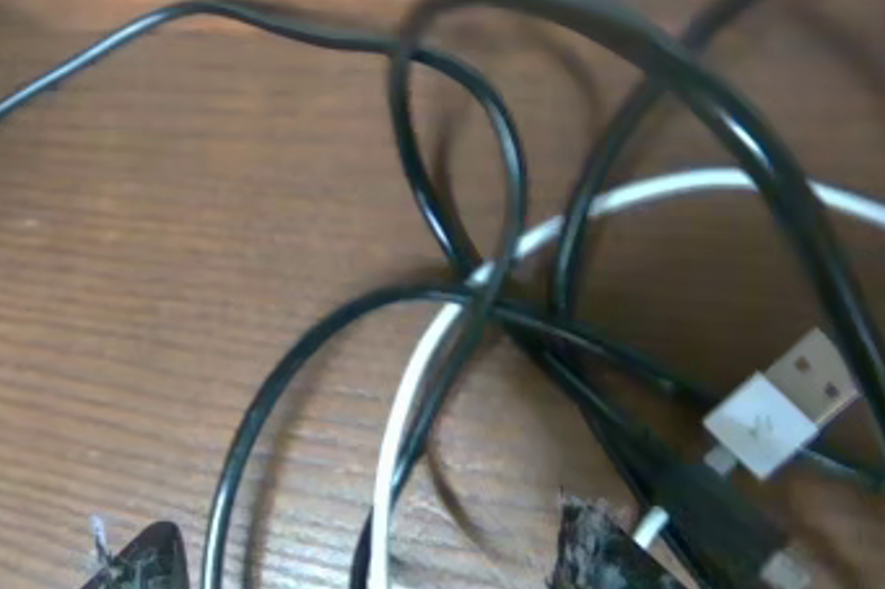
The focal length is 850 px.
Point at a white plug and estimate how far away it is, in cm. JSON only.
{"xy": [782, 419], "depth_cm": 14.9}
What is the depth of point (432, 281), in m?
0.179
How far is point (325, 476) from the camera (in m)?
0.179
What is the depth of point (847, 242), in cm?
15.7
